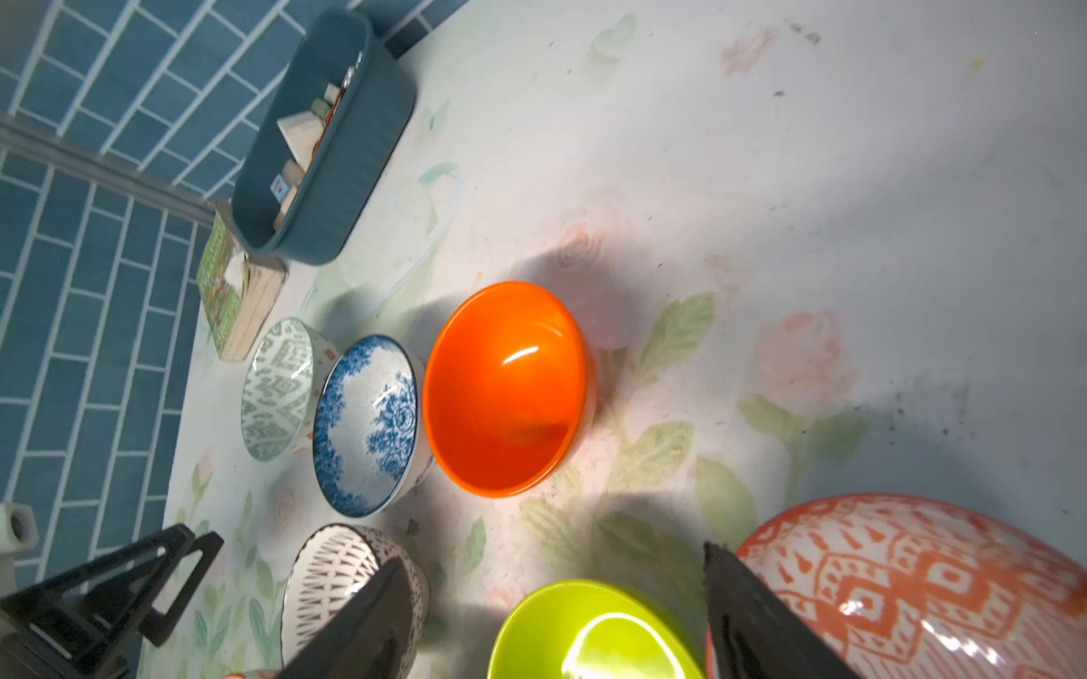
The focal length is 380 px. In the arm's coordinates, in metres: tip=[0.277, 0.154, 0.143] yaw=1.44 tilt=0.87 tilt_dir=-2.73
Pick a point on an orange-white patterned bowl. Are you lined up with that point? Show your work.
Orange-white patterned bowl: at (930, 592)
Going straight down, the gripper lands at: (680, 510)
Gap right in the image: about 0.096 m
Gap up in the image: about -0.022 m
Image right, in the arm's axes = (cos(yaw), sin(yaw)) = (cos(1.44), sin(1.44)) = (0.130, 0.991)
Image up, in the arm's axes = (-sin(yaw), cos(yaw)) = (-0.991, 0.130)
Move = gap right * image right + gap up * image up = 0.096 * (0.130, 0.991) + (-0.022) * (-0.991, 0.130) = (0.034, 0.092) m
Target = tip + move = (0.277, 0.154) + (0.034, 0.092) = (0.311, 0.246) m
Distance to move = sqrt(0.034^2 + 0.092^2) = 0.098 m
Lined up (within 0.02 m)? 0.098 >= 0.02, so no
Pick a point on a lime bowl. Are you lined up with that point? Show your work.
Lime bowl: at (579, 630)
Going straight down, the gripper lands at: (680, 510)
Gap right in the image: about -0.056 m
Gap up in the image: about -0.062 m
Image right, in the arm's axes = (cos(yaw), sin(yaw)) = (cos(1.44), sin(1.44)) = (0.130, 0.991)
Image up, in the arm's axes = (-sin(yaw), cos(yaw)) = (-0.991, 0.130)
Move = gap right * image right + gap up * image up = -0.056 * (0.130, 0.991) + (-0.062) * (-0.991, 0.130) = (0.054, -0.064) m
Target = tip + move = (0.277, 0.154) + (0.054, -0.064) = (0.331, 0.090) m
Distance to move = sqrt(0.054^2 + (-0.064)^2) = 0.084 m
Lined up (within 0.02 m)? 0.084 >= 0.02, so no
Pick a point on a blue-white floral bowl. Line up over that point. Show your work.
Blue-white floral bowl: at (371, 448)
Going straight down, the gripper lands at: (680, 510)
Gap right in the image: about -0.234 m
Gap up in the image: about 0.029 m
Image right, in the arm's axes = (cos(yaw), sin(yaw)) = (cos(1.44), sin(1.44)) = (0.130, 0.991)
Image up, in the arm's axes = (-sin(yaw), cos(yaw)) = (-0.991, 0.130)
Move = gap right * image right + gap up * image up = -0.234 * (0.130, 0.991) + 0.029 * (-0.991, 0.130) = (-0.059, -0.228) m
Target = tip + move = (0.277, 0.154) + (-0.059, -0.228) = (0.218, -0.074) m
Distance to move = sqrt((-0.059)^2 + (-0.228)^2) = 0.236 m
Already lined up (within 0.02 m)? 0.236 >= 0.02, so no
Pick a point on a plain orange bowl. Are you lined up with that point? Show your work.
Plain orange bowl: at (511, 373)
Going straight down, the gripper lands at: (680, 510)
Gap right in the image: about -0.101 m
Gap up in the image: about 0.076 m
Image right, in the arm's axes = (cos(yaw), sin(yaw)) = (cos(1.44), sin(1.44)) = (0.130, 0.991)
Image up, in the arm's axes = (-sin(yaw), cos(yaw)) = (-0.991, 0.130)
Move = gap right * image right + gap up * image up = -0.101 * (0.130, 0.991) + 0.076 * (-0.991, 0.130) = (-0.088, -0.090) m
Target = tip + move = (0.277, 0.154) + (-0.088, -0.090) = (0.189, 0.064) m
Distance to move = sqrt((-0.088)^2 + (-0.090)^2) = 0.126 m
Lined up (within 0.02 m)? 0.126 >= 0.02, so no
